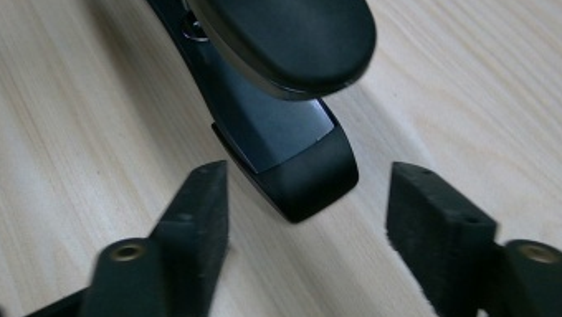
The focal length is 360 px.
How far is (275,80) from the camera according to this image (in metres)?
0.079

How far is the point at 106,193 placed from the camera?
0.557ft

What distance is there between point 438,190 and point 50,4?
23.0cm

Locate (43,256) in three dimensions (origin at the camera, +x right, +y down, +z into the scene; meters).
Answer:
(-0.108, 0.045, 0.161)

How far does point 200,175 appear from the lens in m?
0.091

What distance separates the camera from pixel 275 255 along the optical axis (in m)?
0.160

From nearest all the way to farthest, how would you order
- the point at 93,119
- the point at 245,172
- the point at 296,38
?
the point at 296,38 < the point at 245,172 < the point at 93,119

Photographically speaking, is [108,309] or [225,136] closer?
[108,309]

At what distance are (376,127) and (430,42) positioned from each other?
6.0 cm

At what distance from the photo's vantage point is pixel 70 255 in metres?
0.161

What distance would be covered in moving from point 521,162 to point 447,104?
0.144ft

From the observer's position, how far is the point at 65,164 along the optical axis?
17.5 centimetres

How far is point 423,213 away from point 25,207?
0.178 meters

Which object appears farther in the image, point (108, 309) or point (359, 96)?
point (359, 96)

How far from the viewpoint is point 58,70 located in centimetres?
19.2

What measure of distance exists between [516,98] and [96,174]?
0.698 feet

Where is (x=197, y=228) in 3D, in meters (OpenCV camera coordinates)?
(-0.016, 0.014, 0.070)

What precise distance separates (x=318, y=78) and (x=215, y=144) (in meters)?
0.108

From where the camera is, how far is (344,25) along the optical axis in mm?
81

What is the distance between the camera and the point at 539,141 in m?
0.176

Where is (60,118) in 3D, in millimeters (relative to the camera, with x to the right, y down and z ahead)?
(-113, -21, 183)

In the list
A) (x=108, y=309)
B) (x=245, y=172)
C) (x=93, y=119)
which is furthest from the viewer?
(x=93, y=119)

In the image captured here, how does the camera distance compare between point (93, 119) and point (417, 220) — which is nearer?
point (417, 220)
